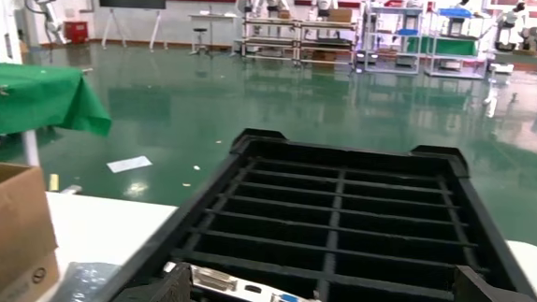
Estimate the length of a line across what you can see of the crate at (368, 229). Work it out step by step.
Actual size ≈ 34.0 cm
Edge pixels: (165, 224), (512, 257)
Size in the image = sqrt((512 - 165)^2 + (257 - 224)^2) = 349 px
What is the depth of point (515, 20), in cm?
624.9
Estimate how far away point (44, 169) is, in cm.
233.3
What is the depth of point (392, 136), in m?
3.332
